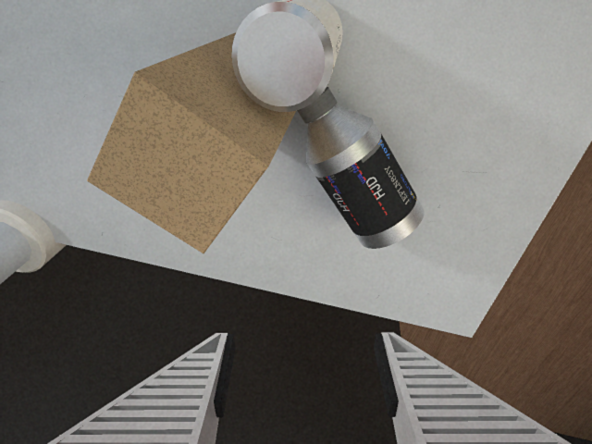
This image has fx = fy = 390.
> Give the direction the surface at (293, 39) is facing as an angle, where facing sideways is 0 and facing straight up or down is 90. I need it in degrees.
90 deg
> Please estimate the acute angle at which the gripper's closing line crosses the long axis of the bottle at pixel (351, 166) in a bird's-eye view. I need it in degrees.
57 deg
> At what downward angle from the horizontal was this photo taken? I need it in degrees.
58 deg
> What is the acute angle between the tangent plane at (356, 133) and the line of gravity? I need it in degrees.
38 deg
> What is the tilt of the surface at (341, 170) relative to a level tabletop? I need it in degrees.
6 deg
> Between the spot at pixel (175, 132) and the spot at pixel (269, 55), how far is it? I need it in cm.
6 centimeters
